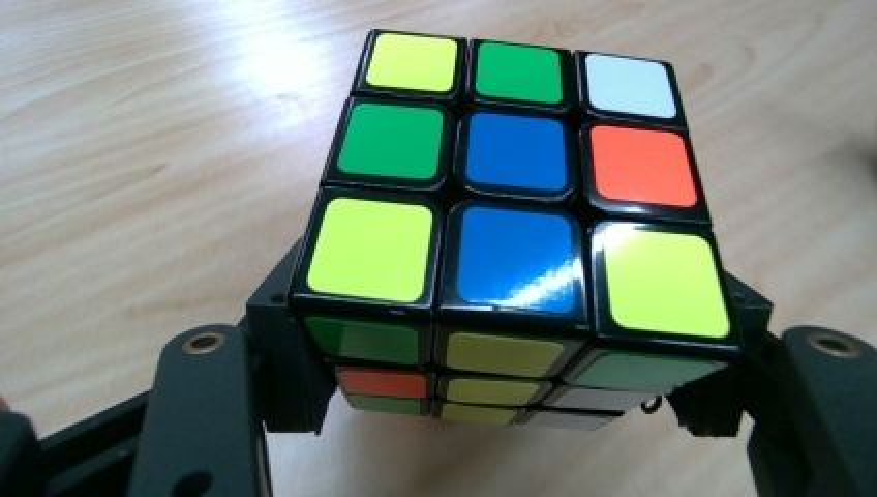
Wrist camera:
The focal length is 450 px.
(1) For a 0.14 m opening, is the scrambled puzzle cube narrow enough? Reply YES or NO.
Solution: YES
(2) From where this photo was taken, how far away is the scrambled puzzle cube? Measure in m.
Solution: 0.062
